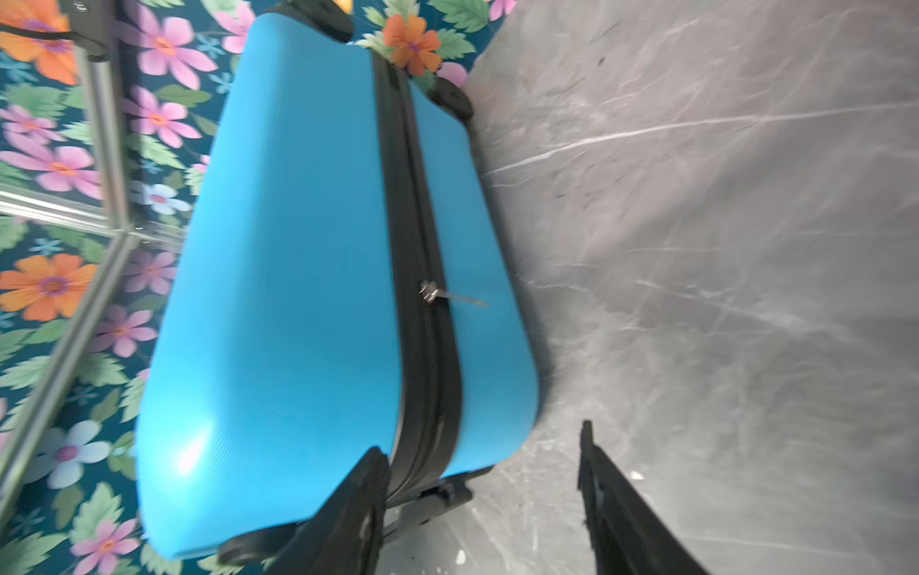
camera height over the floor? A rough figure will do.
Approximately 19 cm.
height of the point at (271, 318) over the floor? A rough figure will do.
Approximately 18 cm.
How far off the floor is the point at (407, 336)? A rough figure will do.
Approximately 12 cm.
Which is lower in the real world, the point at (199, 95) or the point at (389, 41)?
The point at (389, 41).
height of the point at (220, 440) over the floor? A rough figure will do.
Approximately 18 cm.
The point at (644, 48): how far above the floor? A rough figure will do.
Approximately 0 cm.
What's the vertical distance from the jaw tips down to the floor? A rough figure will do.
Approximately 13 cm.
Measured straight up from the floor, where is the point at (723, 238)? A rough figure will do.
Approximately 0 cm.
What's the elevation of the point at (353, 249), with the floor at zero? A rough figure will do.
Approximately 15 cm.
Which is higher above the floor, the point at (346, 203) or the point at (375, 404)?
The point at (346, 203).
